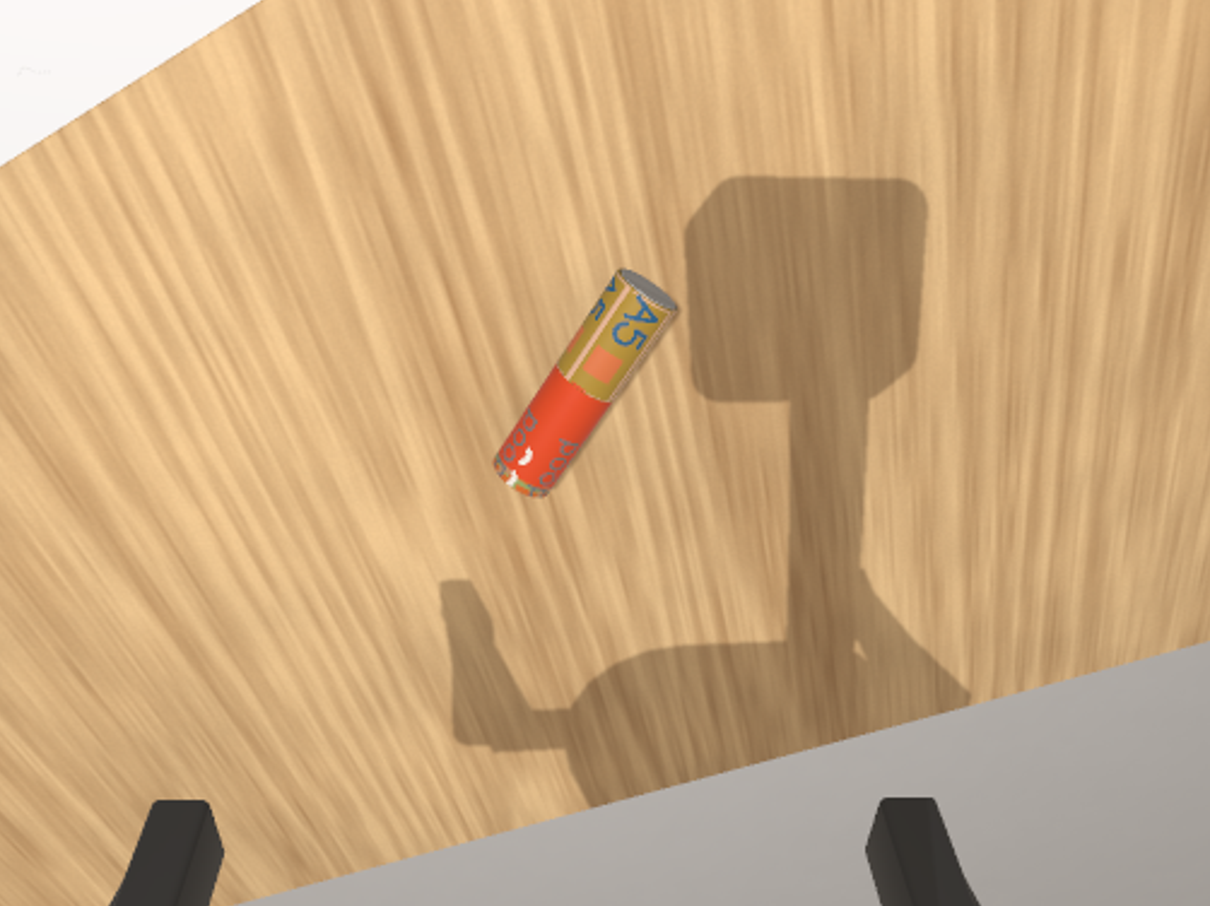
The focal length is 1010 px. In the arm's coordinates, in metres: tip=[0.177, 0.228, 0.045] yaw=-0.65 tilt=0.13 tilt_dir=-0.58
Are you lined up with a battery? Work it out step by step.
Battery: at (584, 381)
Where the gripper would land: (479, 385)
Offset right in the image: about 0.020 m
Offset up in the image: about 0.007 m
Image right, in the arm's axes = (cos(yaw), sin(yaw)) = (cos(-0.65), sin(-0.65)) = (0.796, -0.605)
Image up, in the arm's axes = (-sin(yaw), cos(yaw)) = (0.605, 0.796)
Move = offset right * image right + offset up * image up = 0.020 * (0.796, -0.605) + 0.007 * (0.605, 0.796) = (0.020, -0.007) m
Target = tip + move = (0.177, 0.228) + (0.020, -0.007) = (0.197, 0.221) m
Length of the move = sqrt(0.020^2 + (-0.007)^2) = 0.021 m
Lined up (within 0.02 m)? 0.021 >= 0.02, so no
